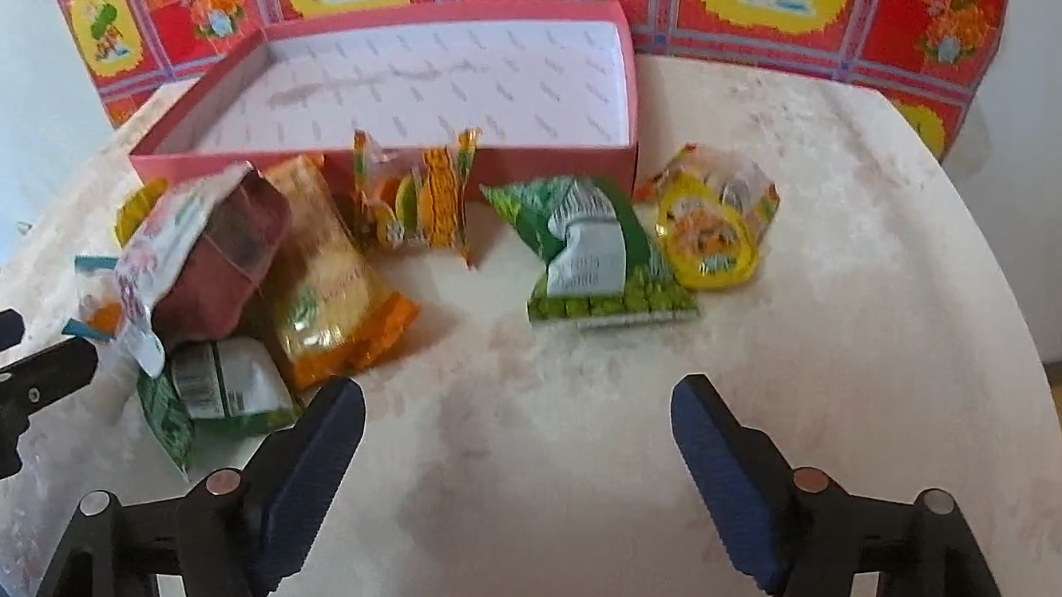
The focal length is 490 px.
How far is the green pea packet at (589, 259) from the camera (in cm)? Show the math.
Physical size: about 4.8 cm
Edge pixels: (581, 176), (597, 325)
Size in pixels = sqrt((597 - 581)^2 + (325 - 176)^2) = 150 px
Depth = focal length * physical size / size in pixels = 490 * 4.8 / 150 = 15.7 cm
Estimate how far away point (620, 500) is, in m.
0.125
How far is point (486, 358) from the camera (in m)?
0.160
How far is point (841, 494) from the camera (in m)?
0.063
